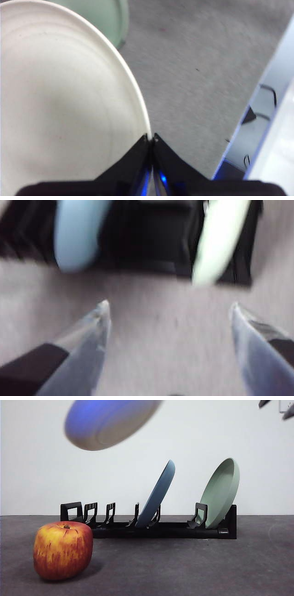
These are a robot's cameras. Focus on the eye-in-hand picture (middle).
- How far is the rack located at (x=151, y=232) from my fingertips (centimeters)?
- about 34 centimetres
